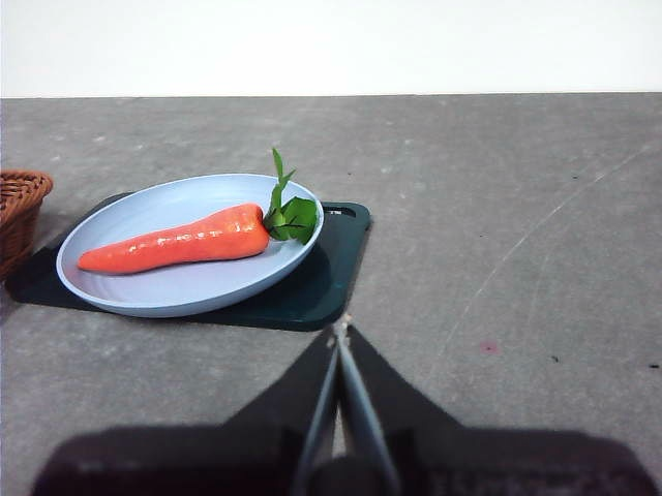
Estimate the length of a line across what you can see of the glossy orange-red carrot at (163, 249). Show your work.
True size ≈ 13.0 cm
Edges: (88, 269), (263, 225)
Size in pixels = √((263 − 88)² + (269 − 225)²) = 180 px
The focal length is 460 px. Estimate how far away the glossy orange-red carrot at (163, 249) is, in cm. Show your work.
Distance from the camera = focal length × true size / size in pixels = 460 × 13.0 / 180 = 33.2 cm
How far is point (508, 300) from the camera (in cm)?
31.7
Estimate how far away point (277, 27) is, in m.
0.707
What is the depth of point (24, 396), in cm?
27.5
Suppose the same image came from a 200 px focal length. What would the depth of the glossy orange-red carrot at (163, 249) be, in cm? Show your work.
Distance from the camera = focal length × true size / size in pixels = 200 × 13.0 / 180 = 14.4 cm
